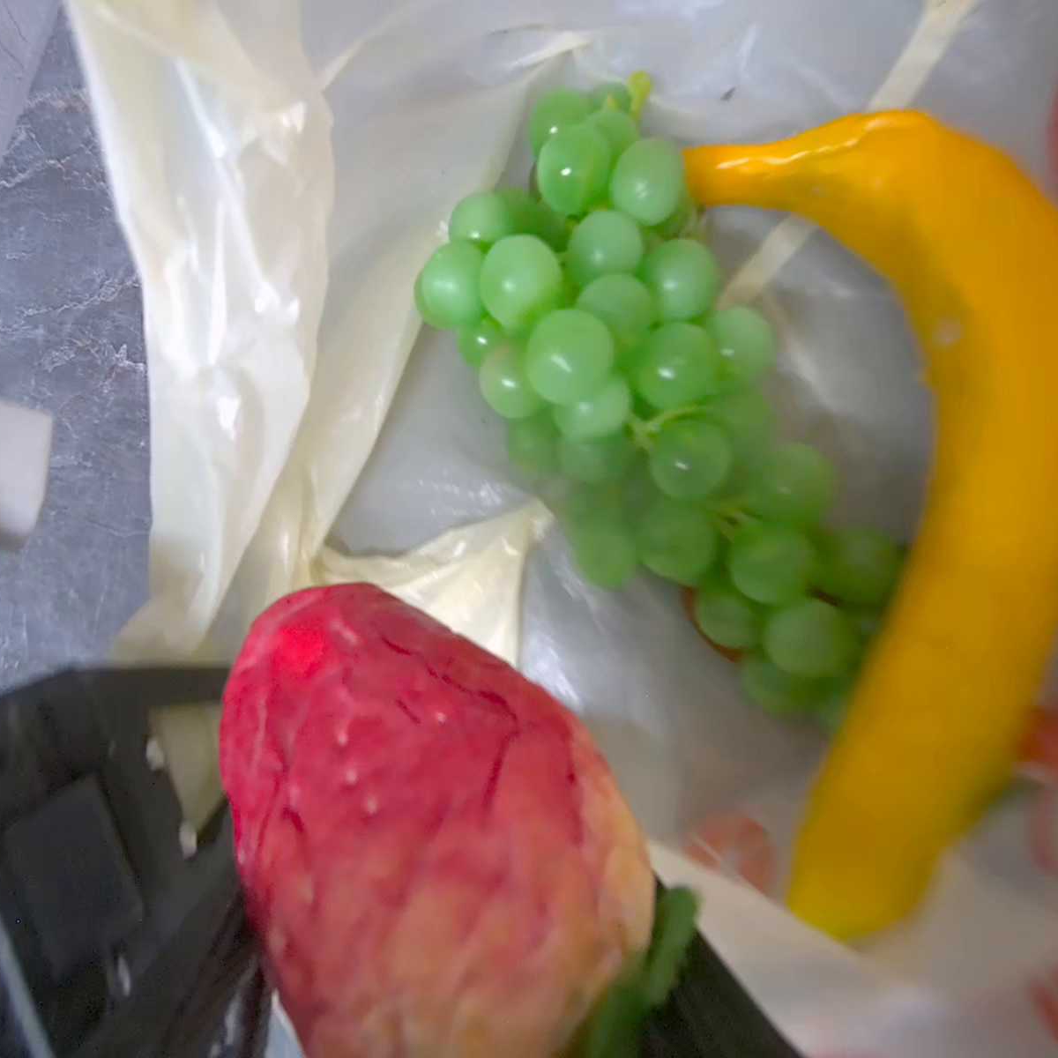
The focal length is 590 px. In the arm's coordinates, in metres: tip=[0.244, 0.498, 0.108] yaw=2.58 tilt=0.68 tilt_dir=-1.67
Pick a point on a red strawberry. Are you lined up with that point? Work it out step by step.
Red strawberry: pixel (442, 846)
Going straight down, the gripper lands at: (438, 868)
Gap right in the image ≈ 0.011 m
Gap up in the image ≈ 0.014 m
Image right, in the arm's axes = (cos(yaw), sin(yaw)) = (cos(2.58), sin(2.58)) = (-0.846, 0.533)
Image up, in the arm's axes = (-sin(yaw), cos(yaw)) = (-0.533, -0.846)
Move = gap right * image right + gap up * image up = 0.011 * (-0.846, 0.533) + 0.014 * (-0.533, -0.846) = (-0.017, -0.006) m
New position = tip + move = (0.244, 0.498) + (-0.017, -0.006) = (0.227, 0.492) m
Distance to move = sqrt((-0.017)^2 + (-0.006)^2) = 0.018 m
Lined up (within 0.02 m)? 0.018 < 0.02, so yes
